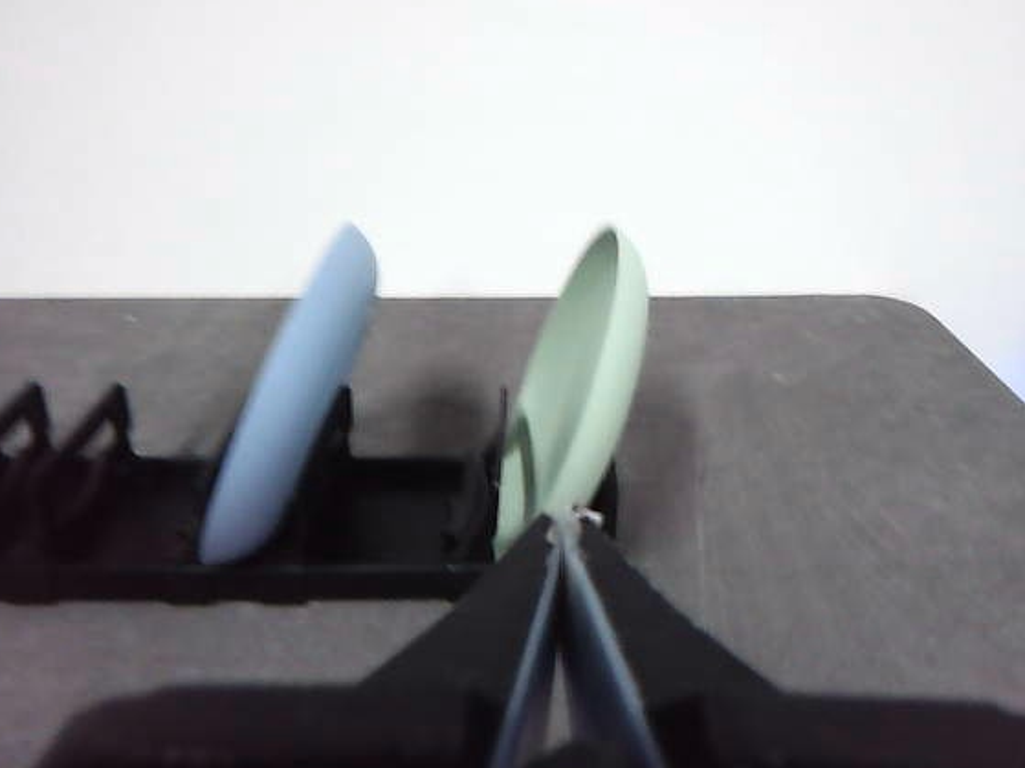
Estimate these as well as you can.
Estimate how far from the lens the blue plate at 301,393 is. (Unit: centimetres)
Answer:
Approximately 37.6 cm
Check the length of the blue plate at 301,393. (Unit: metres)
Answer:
Approximately 0.180 m
